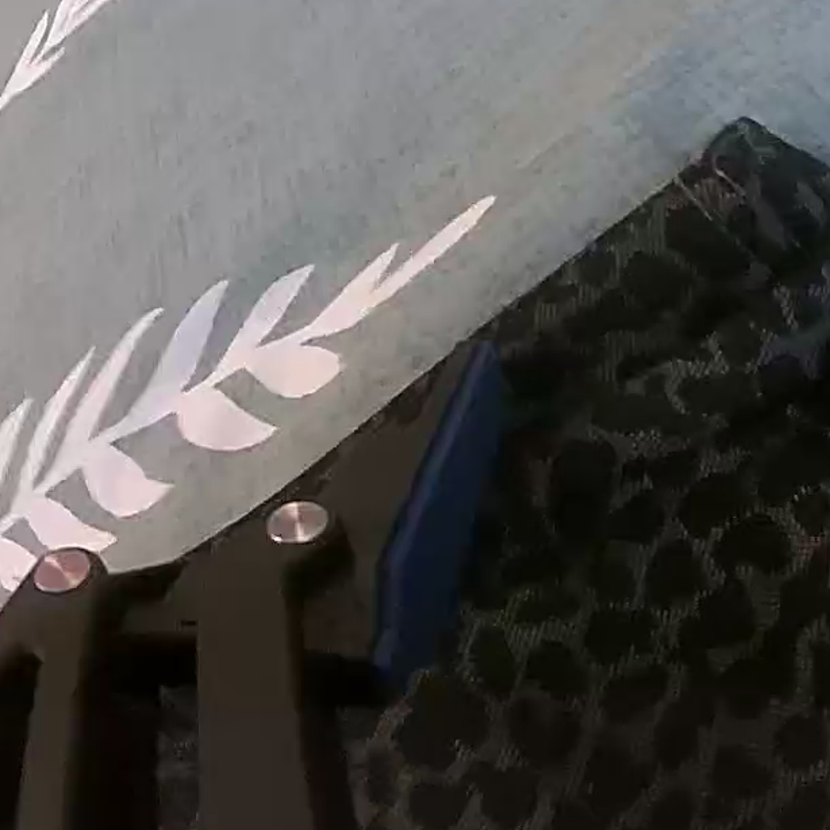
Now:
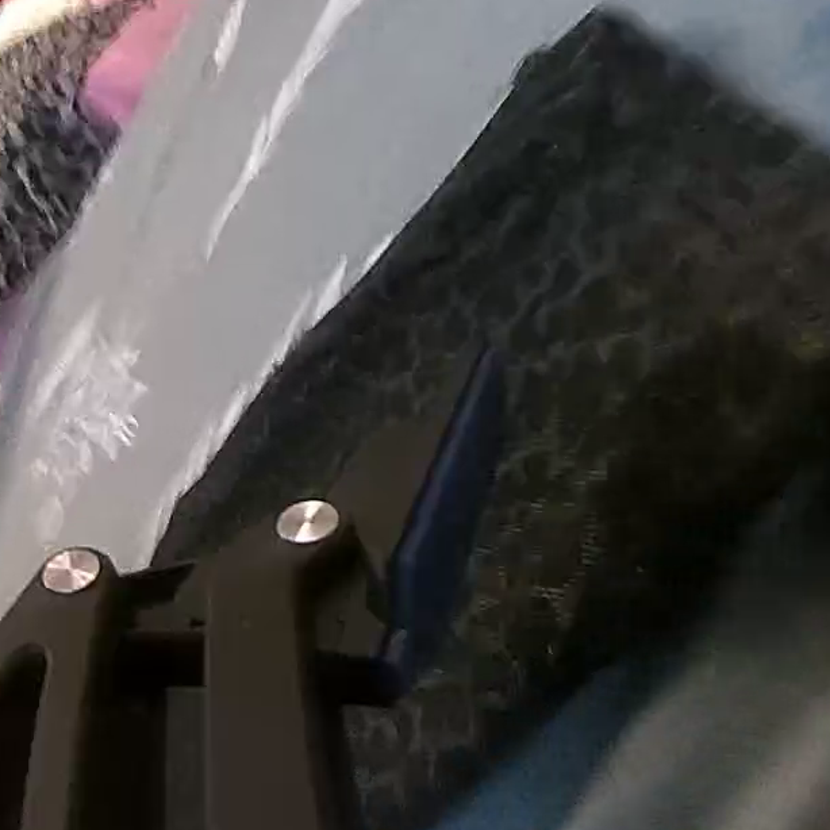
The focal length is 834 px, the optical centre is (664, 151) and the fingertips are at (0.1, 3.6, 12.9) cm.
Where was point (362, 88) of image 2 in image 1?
[205, 15]
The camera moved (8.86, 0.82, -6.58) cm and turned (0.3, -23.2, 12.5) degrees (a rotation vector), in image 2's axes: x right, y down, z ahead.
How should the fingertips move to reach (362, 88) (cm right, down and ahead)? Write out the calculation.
In image 1: (205, 15)
Lens distortion: too large to triangulate
Depth ≈ 35.3 cm
Right of the camera ≈ -13.4 cm
Down from the camera ≈ -2.8 cm
Offset = (right, down, depth) - fingertips = (-13.4, -2.8, 35.3) - (0.1, 3.6, 12.9) = (-13.5, -6.4, 22.4) cm
Between the fingers? no
